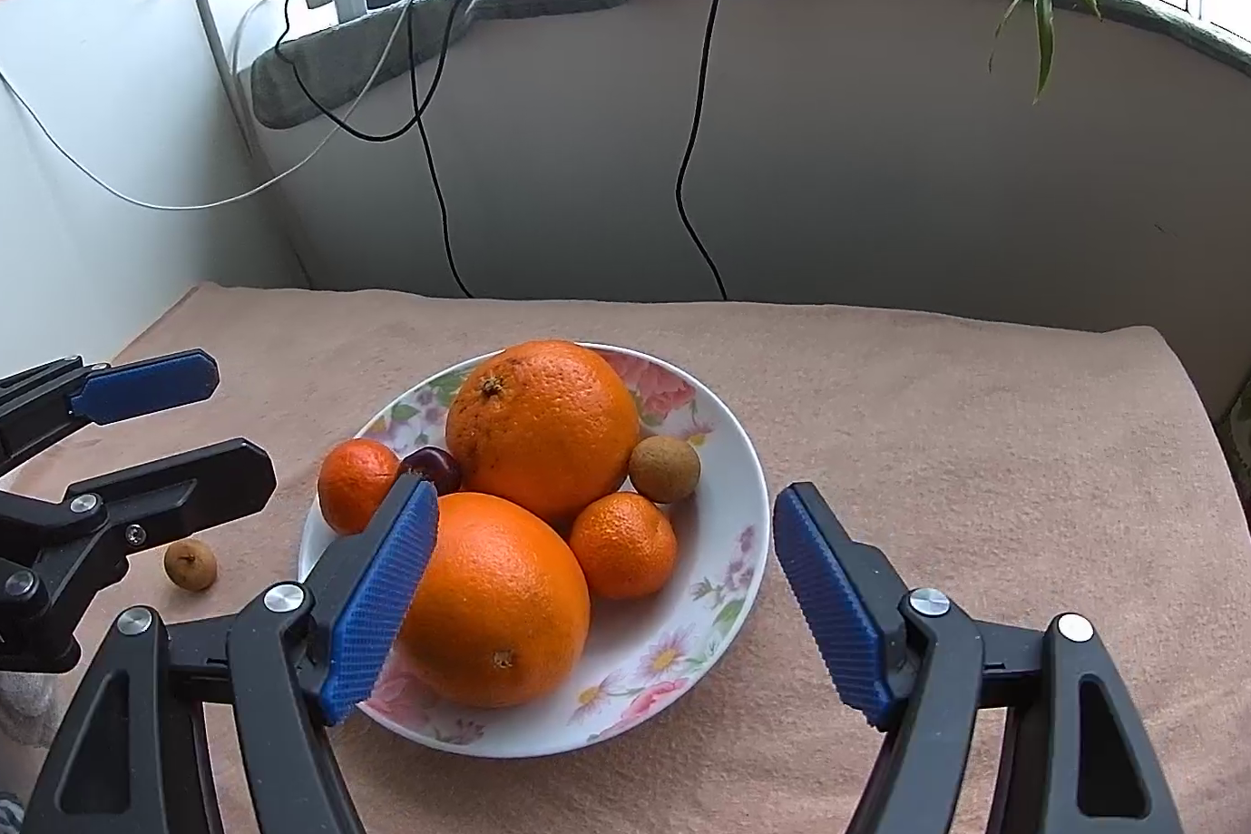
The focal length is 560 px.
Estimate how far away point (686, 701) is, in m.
0.154
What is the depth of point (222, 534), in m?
0.235
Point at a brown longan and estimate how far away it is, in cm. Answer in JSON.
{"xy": [664, 466], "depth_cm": 18.7}
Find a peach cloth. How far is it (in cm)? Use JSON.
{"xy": [962, 495], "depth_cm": 18.9}
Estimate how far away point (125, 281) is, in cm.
39.8
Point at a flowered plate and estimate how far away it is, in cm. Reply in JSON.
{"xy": [656, 664], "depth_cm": 14.7}
